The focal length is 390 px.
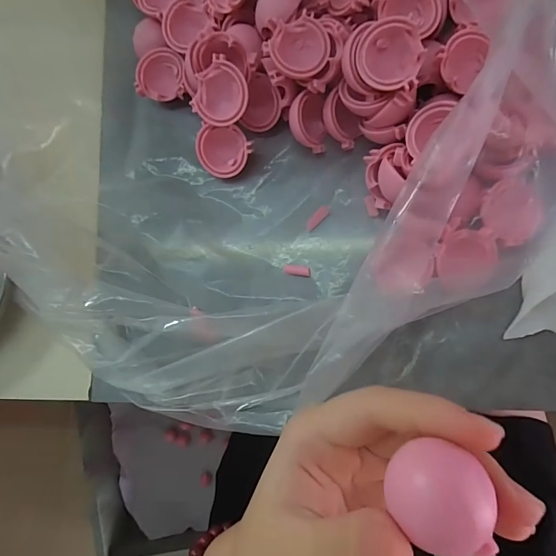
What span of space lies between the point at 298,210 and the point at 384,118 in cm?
6.4

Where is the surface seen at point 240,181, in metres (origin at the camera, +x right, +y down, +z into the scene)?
(-0.021, -0.056, 0.224)

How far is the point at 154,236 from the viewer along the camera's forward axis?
0.692ft

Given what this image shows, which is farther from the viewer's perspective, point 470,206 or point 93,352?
point 93,352

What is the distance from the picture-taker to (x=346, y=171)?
0.707 feet

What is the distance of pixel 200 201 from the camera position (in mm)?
225

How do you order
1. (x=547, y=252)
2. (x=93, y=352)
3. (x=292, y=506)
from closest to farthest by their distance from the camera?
(x=292, y=506) < (x=547, y=252) < (x=93, y=352)

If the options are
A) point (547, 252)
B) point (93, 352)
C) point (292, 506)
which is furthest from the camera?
point (93, 352)

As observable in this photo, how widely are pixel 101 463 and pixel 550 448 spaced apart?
906 mm

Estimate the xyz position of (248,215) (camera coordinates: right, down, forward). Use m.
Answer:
(-0.017, -0.035, 0.221)

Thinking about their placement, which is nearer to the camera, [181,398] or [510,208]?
[510,208]

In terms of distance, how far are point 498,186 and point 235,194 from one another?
0.447ft

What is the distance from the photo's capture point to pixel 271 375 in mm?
202

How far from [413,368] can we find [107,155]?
215 millimetres

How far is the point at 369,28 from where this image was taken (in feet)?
0.561

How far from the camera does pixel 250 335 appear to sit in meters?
0.194

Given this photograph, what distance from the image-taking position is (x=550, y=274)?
0.181 m

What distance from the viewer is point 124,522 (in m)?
0.920

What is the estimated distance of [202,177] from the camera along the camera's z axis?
22.9cm

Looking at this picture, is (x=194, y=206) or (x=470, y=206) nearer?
(x=470, y=206)

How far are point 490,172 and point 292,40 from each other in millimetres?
117

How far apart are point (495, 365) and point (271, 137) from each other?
173 millimetres

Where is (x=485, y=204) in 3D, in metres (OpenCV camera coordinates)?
(0.100, -0.036, 0.187)
